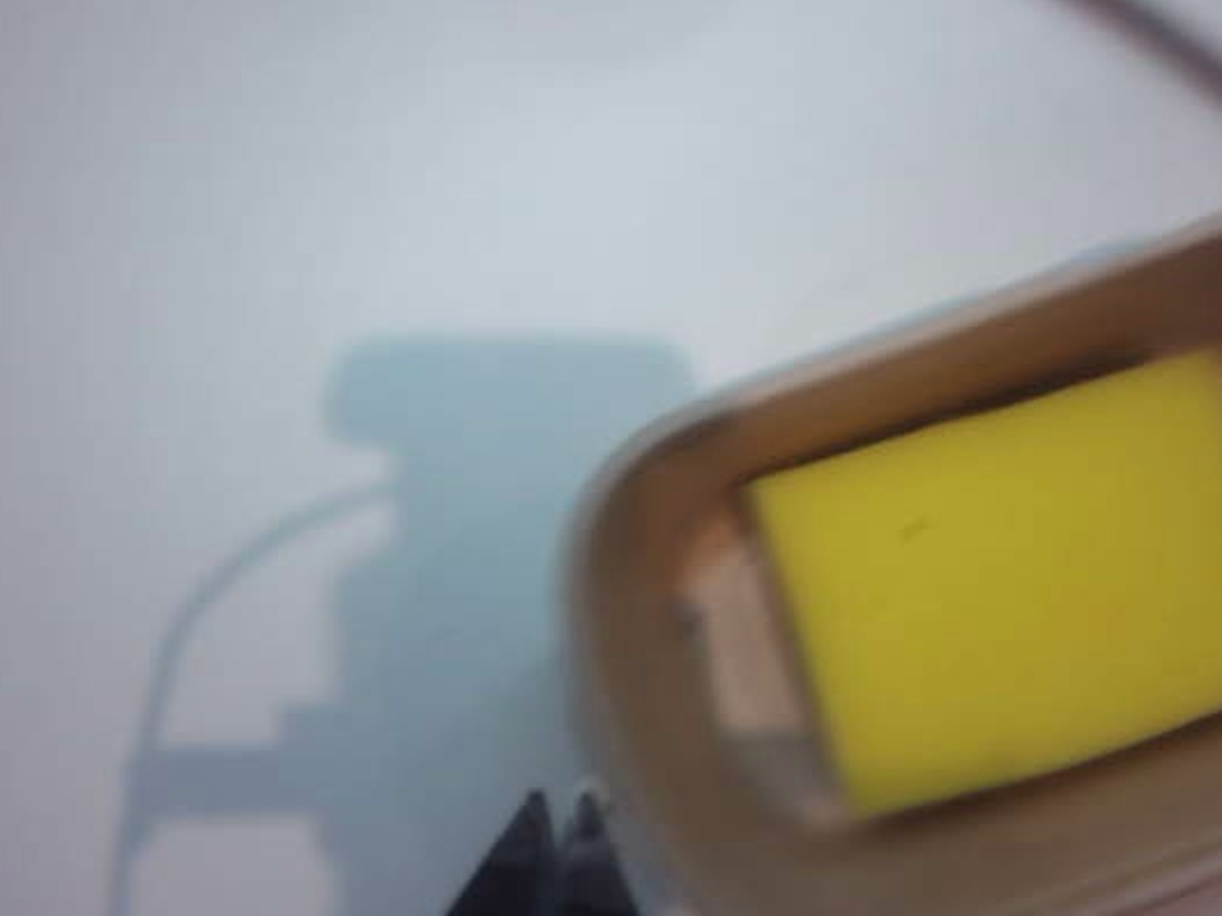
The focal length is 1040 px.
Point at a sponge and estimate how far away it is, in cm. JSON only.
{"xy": [1032, 585], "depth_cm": 21.2}
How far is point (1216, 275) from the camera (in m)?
0.223
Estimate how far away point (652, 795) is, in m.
0.214
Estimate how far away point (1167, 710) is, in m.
0.209
